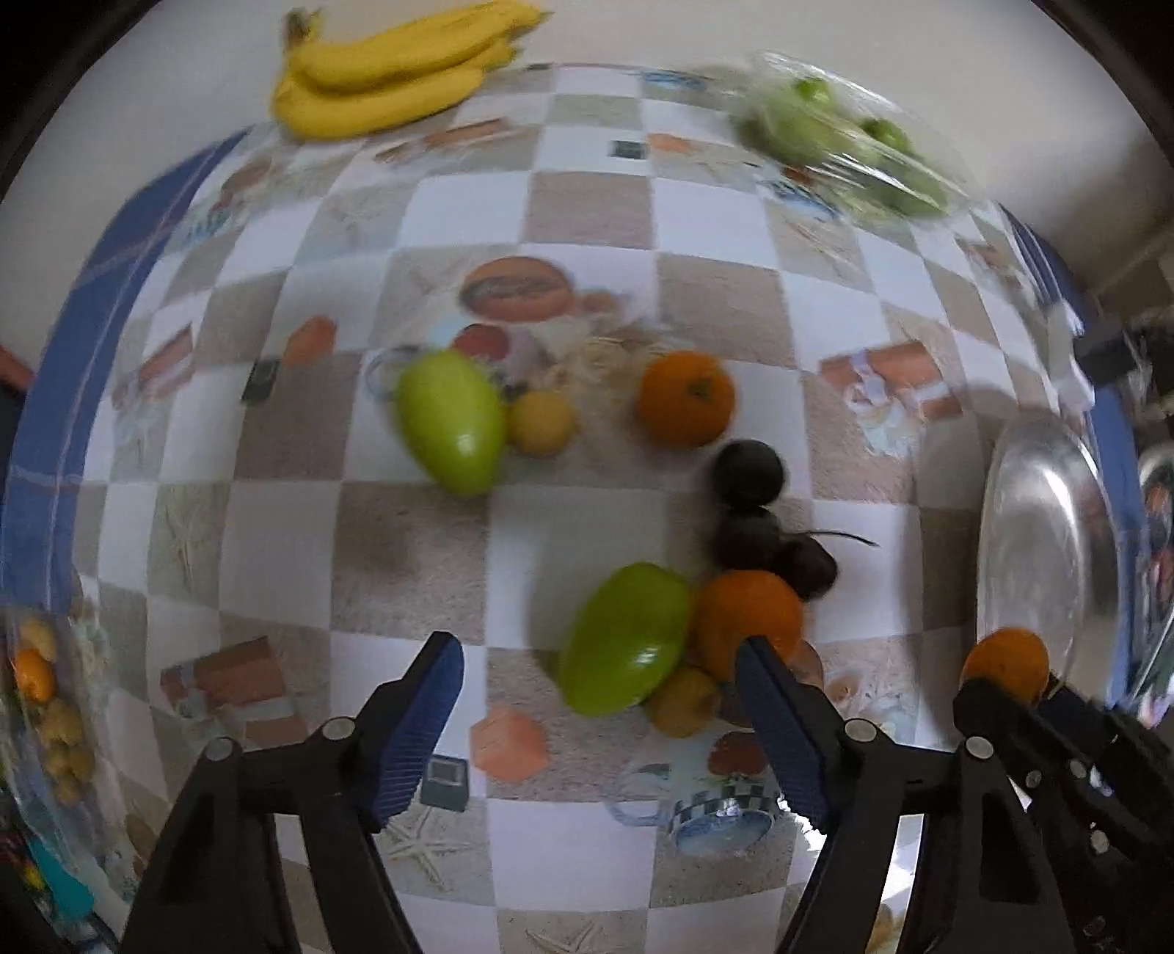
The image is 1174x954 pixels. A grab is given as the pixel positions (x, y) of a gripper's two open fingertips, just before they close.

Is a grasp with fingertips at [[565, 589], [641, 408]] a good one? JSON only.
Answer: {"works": false, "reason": "misses"}

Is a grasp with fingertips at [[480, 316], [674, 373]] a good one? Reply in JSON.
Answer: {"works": false, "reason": "misses"}

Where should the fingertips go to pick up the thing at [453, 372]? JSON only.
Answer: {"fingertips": [[449, 527], [510, 368]]}

